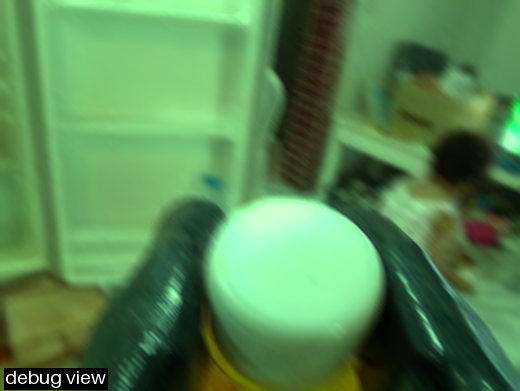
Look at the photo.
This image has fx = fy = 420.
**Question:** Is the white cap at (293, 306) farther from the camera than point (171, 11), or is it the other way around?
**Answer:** Point (171, 11).

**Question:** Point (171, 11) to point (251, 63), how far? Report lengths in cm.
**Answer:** 16.2 centimetres.

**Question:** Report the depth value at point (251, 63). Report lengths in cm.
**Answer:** 74.8 centimetres.

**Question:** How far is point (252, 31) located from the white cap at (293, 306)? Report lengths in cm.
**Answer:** 71.6 centimetres.

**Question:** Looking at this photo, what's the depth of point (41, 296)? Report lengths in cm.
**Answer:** 90.9 centimetres.

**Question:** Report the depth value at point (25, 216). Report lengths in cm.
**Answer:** 93.9 centimetres.

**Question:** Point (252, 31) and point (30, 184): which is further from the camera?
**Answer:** Point (30, 184).

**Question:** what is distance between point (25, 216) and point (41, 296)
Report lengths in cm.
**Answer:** 18.7 centimetres.

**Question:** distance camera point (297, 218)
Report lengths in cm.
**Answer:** 7.5 centimetres.

